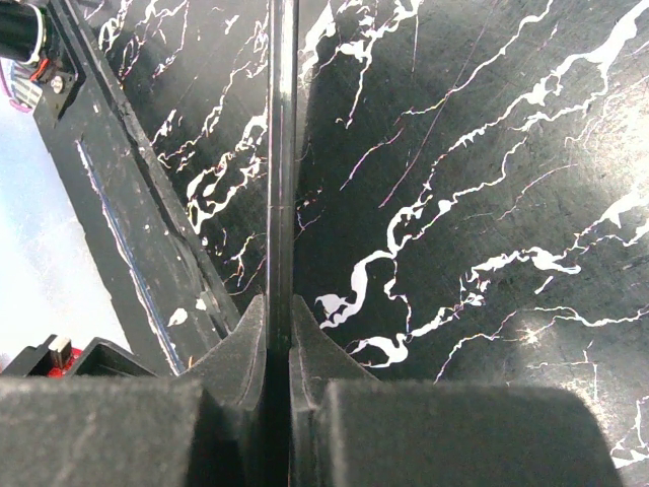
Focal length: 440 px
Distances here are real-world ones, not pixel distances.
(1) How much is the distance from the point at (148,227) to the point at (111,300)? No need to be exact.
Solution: Approximately 101 millimeters.
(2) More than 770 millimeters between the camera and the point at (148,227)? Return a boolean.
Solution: False
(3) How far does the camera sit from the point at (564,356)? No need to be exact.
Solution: Approximately 224 millimeters.
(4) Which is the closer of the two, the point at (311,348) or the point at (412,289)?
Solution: The point at (311,348).
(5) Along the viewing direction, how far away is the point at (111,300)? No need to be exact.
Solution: Approximately 438 millimeters.
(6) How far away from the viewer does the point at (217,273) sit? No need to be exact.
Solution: Approximately 354 millimeters.
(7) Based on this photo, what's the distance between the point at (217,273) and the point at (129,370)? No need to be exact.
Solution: Approximately 147 millimeters.
